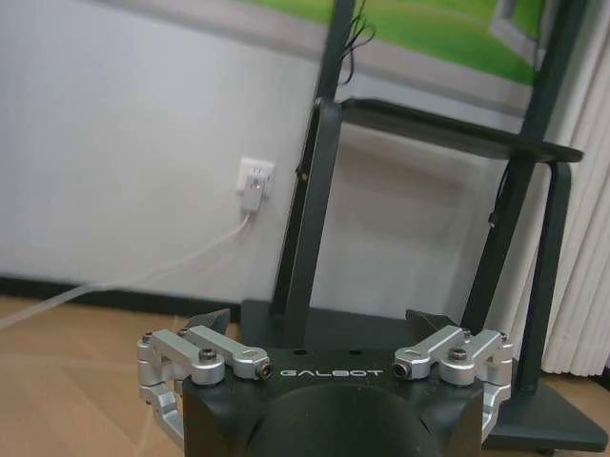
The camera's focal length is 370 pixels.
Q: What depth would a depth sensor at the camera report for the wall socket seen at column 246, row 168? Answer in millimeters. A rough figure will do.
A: 909 millimeters
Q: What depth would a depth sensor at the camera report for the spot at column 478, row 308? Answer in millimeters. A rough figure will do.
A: 969 millimeters
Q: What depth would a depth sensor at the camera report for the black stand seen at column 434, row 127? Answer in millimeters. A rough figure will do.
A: 685 millimeters
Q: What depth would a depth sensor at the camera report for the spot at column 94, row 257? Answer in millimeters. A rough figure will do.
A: 901 millimeters
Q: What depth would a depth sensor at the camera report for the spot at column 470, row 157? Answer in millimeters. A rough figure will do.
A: 1020 millimeters
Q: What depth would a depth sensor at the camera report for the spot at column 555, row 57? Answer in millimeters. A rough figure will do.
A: 848 millimeters
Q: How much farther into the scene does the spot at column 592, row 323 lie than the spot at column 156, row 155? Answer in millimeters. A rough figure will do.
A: 162 millimeters
